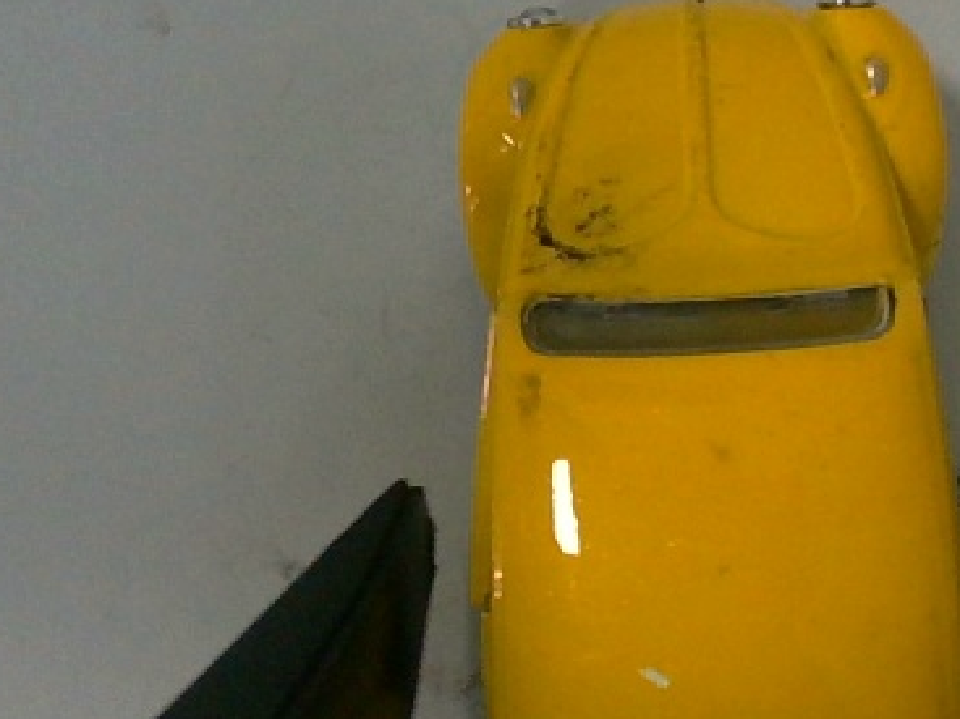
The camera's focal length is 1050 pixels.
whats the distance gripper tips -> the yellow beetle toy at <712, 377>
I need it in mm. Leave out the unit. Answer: 21
